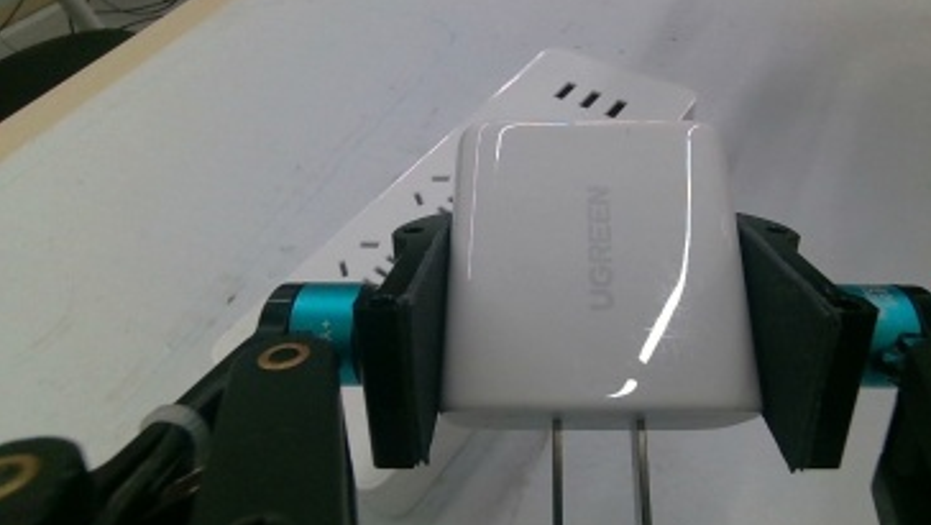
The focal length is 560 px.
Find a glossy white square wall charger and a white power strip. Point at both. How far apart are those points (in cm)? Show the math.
Glossy white square wall charger: pixel (597, 336), depth ≈ 9.0 cm
White power strip: pixel (569, 88), depth ≈ 26.8 cm
Gap across the image ≈ 9.3 cm
Depth gap = 26.8 - 9.0 = 17.8 cm
Straight-line distance = sqrt(gap across the image^2 + depth gap^2) = sqrt(9.3^2 + 17.8^2) = 20.1 cm
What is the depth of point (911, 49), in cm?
31.4
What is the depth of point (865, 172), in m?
0.258
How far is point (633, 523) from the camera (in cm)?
17.4
